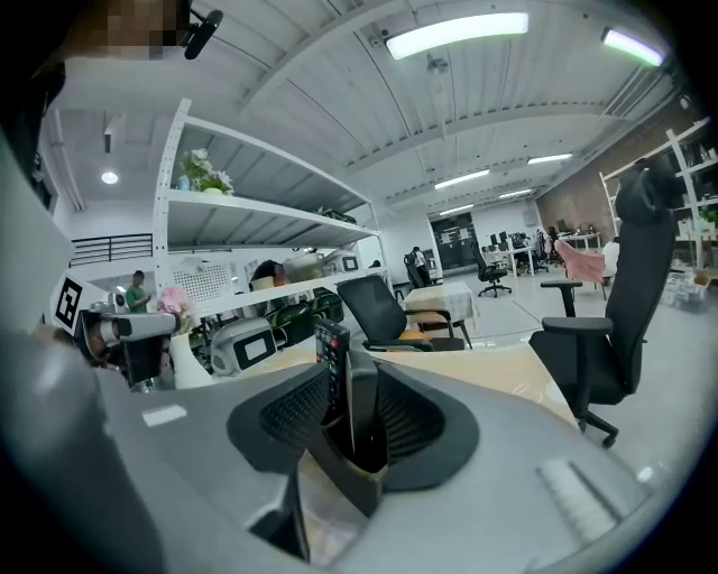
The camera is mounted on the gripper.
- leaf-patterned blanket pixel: Not in frame
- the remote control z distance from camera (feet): 0.5
